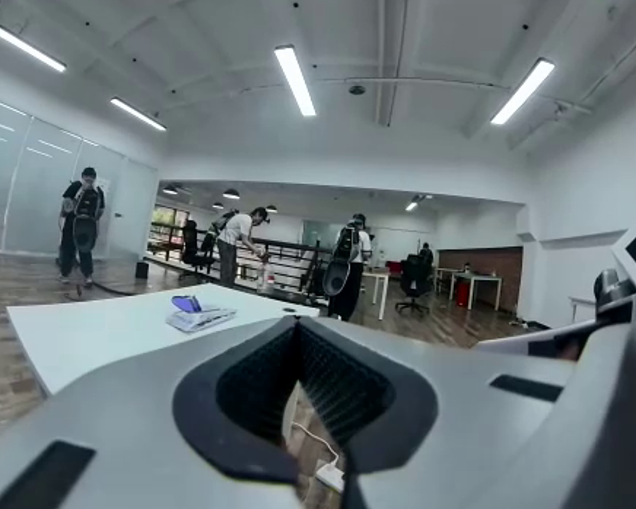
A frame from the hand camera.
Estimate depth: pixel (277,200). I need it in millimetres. 5160 millimetres
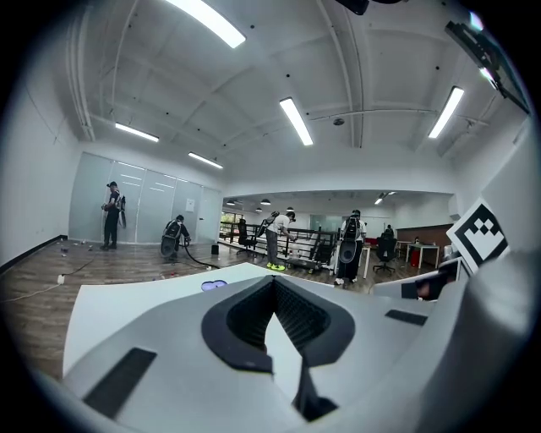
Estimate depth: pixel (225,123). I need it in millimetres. 2868 millimetres
